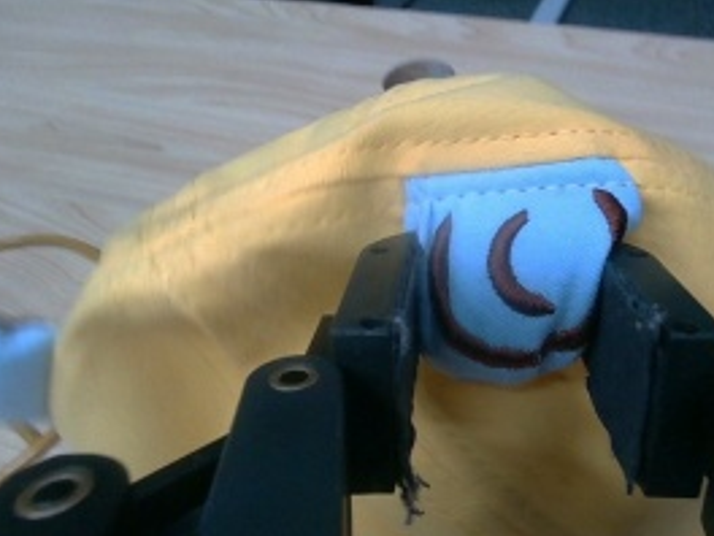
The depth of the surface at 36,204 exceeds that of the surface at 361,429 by 31.2 centimetres.
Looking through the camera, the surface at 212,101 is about 42.6 centimetres away.
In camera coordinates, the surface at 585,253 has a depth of 9.1 centimetres.
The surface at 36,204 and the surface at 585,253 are 37.8 centimetres apart.
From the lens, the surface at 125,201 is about 37.5 centimetres away.
